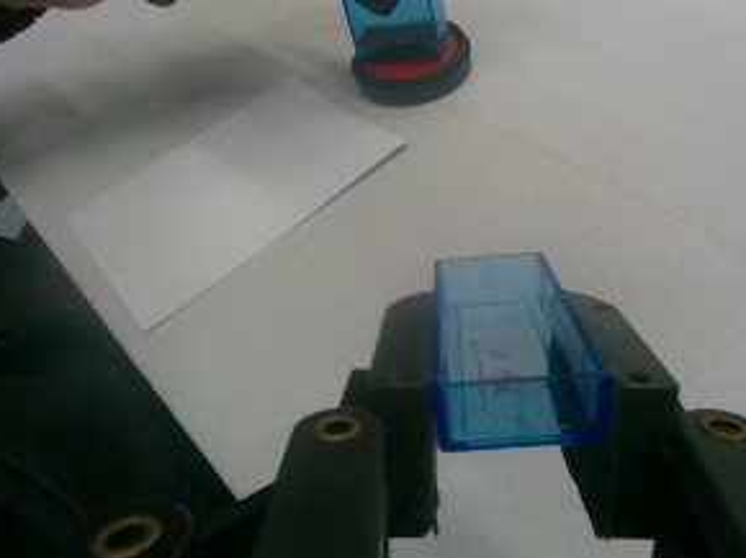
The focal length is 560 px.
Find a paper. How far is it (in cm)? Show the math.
Location: (189, 219)
Edges: (106, 274), (348, 113)
Size in pixels = √((348 − 106)² + (274 − 113)²) = 291 px
True size ≈ 14.9 cm
Distance from the camera = focal length × true size ÷ size in pixels = 560 × 14.9 ÷ 291 = 28.7 cm
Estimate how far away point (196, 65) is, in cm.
37.0
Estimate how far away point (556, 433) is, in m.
0.077
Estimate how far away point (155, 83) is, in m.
0.364
